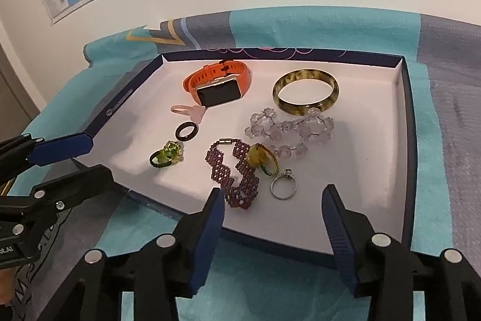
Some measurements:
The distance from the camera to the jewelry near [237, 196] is 16.9 cm.
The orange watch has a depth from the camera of 23.2 cm.
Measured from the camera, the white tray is 17.5 cm away.
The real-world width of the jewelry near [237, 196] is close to 3.2 cm.
